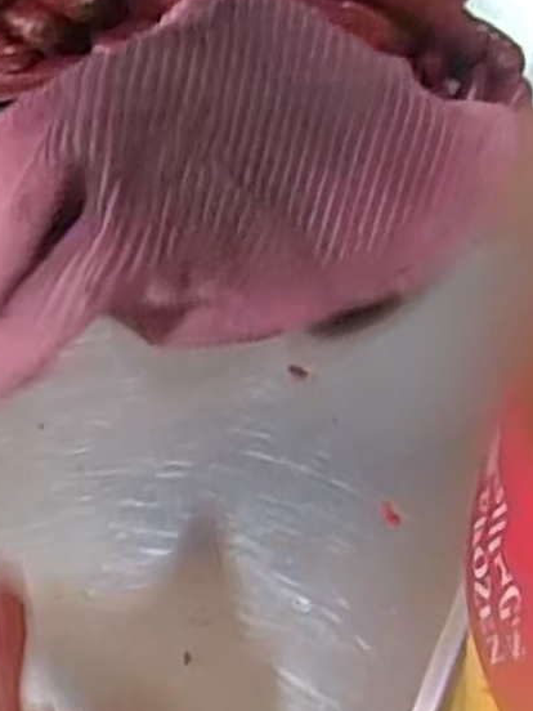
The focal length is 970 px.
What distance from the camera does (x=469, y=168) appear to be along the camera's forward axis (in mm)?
482

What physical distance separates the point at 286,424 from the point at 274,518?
77 millimetres

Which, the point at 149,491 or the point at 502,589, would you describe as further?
the point at 149,491

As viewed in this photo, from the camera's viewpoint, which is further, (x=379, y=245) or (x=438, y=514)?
(x=438, y=514)

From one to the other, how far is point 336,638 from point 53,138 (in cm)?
44.4

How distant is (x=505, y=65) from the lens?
871 mm

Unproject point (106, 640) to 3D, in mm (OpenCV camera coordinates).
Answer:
(-118, 210, 733)

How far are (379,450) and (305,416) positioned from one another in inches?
2.58

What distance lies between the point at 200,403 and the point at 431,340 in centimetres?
20.0

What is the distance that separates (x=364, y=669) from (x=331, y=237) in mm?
372

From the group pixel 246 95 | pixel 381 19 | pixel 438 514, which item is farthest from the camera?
pixel 381 19

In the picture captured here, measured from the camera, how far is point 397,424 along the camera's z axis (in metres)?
0.786

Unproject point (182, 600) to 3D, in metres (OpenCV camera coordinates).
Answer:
(-0.063, 0.185, 0.746)

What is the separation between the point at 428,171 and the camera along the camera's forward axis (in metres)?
0.483

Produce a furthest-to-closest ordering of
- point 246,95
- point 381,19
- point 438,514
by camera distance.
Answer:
1. point 381,19
2. point 438,514
3. point 246,95

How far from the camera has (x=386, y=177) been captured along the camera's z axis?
483 millimetres

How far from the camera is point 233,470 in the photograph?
0.783 meters

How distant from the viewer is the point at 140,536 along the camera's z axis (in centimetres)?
77.2

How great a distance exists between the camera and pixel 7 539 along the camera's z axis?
779 mm

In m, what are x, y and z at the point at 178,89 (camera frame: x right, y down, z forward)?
(-0.041, -0.125, 0.453)

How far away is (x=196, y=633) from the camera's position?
73.5 centimetres

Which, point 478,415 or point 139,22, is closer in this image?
point 478,415

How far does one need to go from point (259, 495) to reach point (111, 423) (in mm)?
139
